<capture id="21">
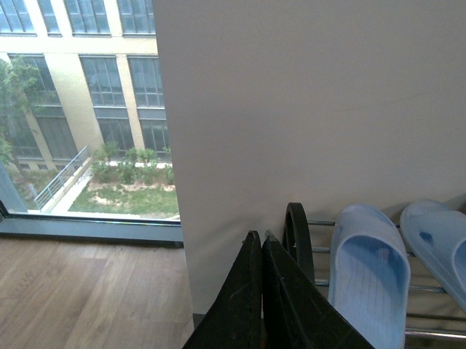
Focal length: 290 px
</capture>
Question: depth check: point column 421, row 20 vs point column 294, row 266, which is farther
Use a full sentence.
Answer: Of point column 421, row 20 and point column 294, row 266, the more remote from the camera is point column 421, row 20.

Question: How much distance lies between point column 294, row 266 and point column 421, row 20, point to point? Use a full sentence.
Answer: As the crow flies, point column 294, row 266 to point column 421, row 20 is 0.409 m.

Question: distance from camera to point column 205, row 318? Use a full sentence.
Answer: Point column 205, row 318 lies at roughly 0.061 m from the camera.

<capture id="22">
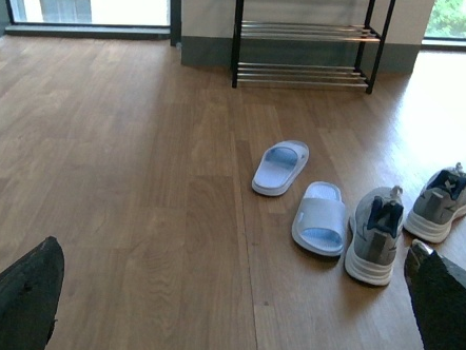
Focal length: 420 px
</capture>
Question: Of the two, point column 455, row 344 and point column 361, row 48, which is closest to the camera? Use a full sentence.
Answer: Comparing point column 455, row 344 and point column 361, row 48, the smaller distance from the camera belongs to point column 455, row 344.

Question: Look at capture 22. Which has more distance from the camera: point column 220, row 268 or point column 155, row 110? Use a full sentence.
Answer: Between point column 155, row 110 and point column 220, row 268, the one lying at greater depth is point column 155, row 110.

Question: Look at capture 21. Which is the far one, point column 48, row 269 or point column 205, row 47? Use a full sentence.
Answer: Between point column 205, row 47 and point column 48, row 269, the one that lies farther from the camera is point column 48, row 269.

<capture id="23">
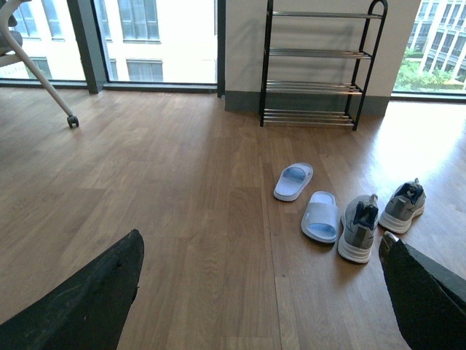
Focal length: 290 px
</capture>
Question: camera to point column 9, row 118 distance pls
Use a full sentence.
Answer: In this image, the depth of point column 9, row 118 is roughly 1.546 m.

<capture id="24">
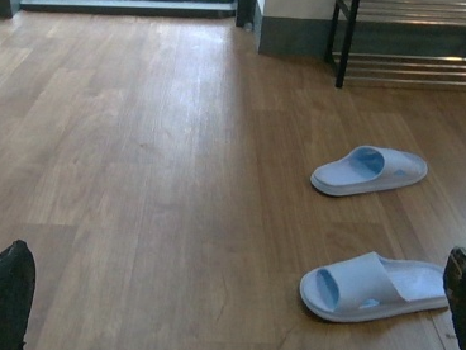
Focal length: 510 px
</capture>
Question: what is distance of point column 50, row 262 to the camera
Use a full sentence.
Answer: Looking through the camera, point column 50, row 262 is about 0.773 m away.

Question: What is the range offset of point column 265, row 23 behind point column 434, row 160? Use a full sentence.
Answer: Compared with point column 434, row 160, point column 265, row 23 is farther from the lens by 0.421 m.

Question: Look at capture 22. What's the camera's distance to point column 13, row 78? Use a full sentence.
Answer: From the lens, point column 13, row 78 is about 1.461 m away.

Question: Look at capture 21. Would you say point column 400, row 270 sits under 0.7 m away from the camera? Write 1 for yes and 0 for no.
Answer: 1

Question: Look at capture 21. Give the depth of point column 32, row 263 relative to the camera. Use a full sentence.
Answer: The estimated depth of point column 32, row 263 from the camera is 1.035 m.

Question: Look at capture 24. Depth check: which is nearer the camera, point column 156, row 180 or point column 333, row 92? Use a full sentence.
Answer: Between point column 156, row 180 and point column 333, row 92, the one more in the foreground is point column 156, row 180.

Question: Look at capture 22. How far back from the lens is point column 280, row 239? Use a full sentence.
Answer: The distance from the camera to point column 280, row 239 is 0.851 m.

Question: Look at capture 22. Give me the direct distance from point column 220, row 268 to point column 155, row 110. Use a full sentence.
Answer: The real-world distance between point column 220, row 268 and point column 155, row 110 is approximately 0.680 m.

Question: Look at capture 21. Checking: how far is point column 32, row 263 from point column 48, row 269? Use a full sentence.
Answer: The distance from point column 32, row 263 to point column 48, row 269 is 0.074 m.

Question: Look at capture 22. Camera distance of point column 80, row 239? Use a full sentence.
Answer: Looking through the camera, point column 80, row 239 is about 0.801 m away.

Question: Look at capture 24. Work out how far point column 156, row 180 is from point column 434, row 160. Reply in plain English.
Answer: Straight-line distance, point column 156, row 180 to point column 434, row 160: 0.579 m.

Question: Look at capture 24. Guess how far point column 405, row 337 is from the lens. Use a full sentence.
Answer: The range from the camera to point column 405, row 337 is 0.711 m.

